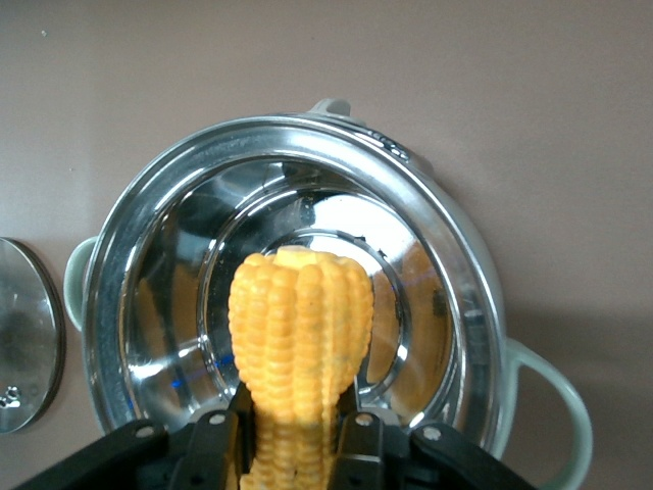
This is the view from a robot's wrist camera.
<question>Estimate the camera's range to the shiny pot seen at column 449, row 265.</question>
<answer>6.6 inches</answer>
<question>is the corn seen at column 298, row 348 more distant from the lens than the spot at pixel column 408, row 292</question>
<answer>No</answer>
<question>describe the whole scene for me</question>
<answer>A black gripper is holding a yellow ear of corn over an open, shiny metal pot with pale handles. The pot sits on a plain brownish surface and looks empty inside. Part of a round, glass-looking lid with a metal rim shows at the left edge.</answer>
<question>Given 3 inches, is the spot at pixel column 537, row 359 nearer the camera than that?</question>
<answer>No</answer>
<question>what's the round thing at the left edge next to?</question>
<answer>It's next to the big metal pot, on the same plain surface.</answer>
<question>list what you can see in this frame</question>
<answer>An ear of corn, a shiny metal pot, a round lid partly in view, and black gripper fingers.</answer>
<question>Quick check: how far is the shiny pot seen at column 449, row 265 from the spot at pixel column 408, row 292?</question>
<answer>3.9 inches</answer>
